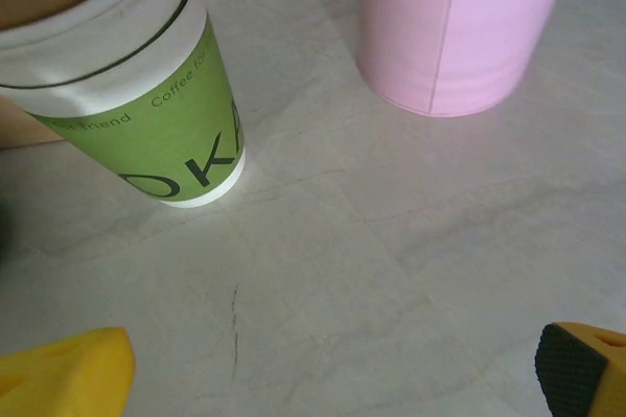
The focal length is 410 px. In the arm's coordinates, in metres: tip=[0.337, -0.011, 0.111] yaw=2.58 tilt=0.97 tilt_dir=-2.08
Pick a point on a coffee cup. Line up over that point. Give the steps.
Coffee cup: pixel (158, 108)
Where the gripper would land: (352, 383)
Offset right in the image ≈ -0.065 m
Offset up in the image ≈ 0.086 m
Image right, in the arm's axes = (cos(yaw), sin(yaw)) = (cos(2.58), sin(2.58)) = (-0.846, 0.533)
Image up, in the arm's axes = (-sin(yaw), cos(yaw)) = (-0.533, -0.846)
Move = offset right × image right + offset up × image up = -0.065 × (-0.846, 0.533) + 0.086 × (-0.533, -0.846) = (0.009, -0.107) m
Goal = tip + move = (0.337, -0.011) + (0.009, -0.107) = (0.346, -0.118) m
Length of the move = √(0.009² + (-0.107)²) = 0.107 m
Lined up before moving (within 0.02 m)? 0.107 ≥ 0.02, so no
